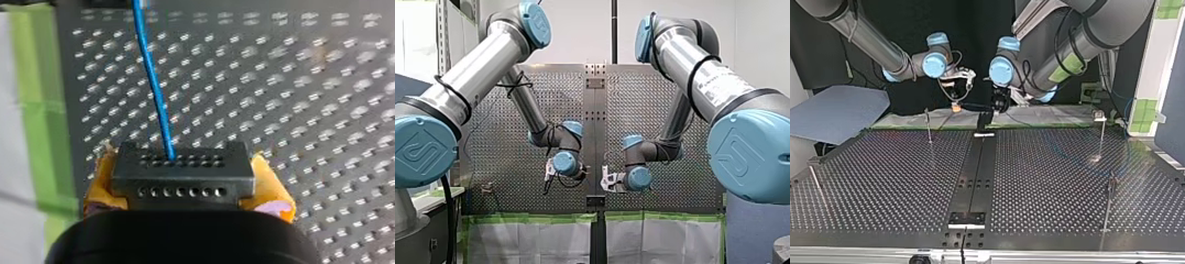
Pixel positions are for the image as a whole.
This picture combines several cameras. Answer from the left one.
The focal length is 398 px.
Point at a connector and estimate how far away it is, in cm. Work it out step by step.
Location: (182, 170)
Edges: (111, 174), (252, 174)
Apparent size = 252 − 111 = 141 px
Physical size ≈ 4.0 cm
Depth = focal length × physical size / apparent size = 398 × 4.0 / 141 = 11.3 cm
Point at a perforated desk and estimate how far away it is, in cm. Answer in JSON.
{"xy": [357, 98], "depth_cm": 28.6}
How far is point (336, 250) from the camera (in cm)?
32.7
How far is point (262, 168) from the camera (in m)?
0.12
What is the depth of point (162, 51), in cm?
32.6
